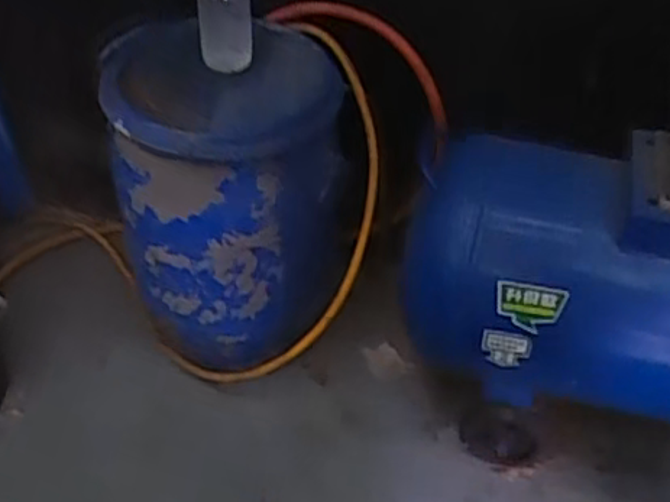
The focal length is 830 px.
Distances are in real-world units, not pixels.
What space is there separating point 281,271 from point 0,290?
606mm

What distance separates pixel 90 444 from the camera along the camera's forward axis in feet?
5.058

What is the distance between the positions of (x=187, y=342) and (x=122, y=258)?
0.343 meters

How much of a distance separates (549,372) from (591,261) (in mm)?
191

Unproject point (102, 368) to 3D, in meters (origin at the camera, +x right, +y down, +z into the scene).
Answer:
(-0.452, 0.228, 1.630)

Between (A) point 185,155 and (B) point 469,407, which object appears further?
(B) point 469,407

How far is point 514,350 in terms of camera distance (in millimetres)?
1240

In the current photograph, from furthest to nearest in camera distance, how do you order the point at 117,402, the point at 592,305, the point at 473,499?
the point at 117,402 > the point at 473,499 > the point at 592,305

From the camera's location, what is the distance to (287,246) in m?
1.438

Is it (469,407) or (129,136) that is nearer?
(129,136)

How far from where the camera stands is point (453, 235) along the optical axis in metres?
1.357

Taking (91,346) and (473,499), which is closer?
(473,499)

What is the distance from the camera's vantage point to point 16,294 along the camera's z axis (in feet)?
5.512

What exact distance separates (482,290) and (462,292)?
0.123ft

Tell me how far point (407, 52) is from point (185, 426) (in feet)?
2.938

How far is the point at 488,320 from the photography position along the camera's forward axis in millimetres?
1519

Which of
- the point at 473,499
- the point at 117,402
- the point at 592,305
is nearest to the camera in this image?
the point at 592,305

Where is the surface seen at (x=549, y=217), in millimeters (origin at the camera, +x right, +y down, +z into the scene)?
(334, -52, 1283)

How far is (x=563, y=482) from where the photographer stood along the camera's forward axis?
4.774 ft

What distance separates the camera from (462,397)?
5.034 ft

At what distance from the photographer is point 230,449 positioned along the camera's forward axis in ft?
5.063

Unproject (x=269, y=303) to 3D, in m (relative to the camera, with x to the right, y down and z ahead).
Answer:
(-0.118, 0.095, 1.517)

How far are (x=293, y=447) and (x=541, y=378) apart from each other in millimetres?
484
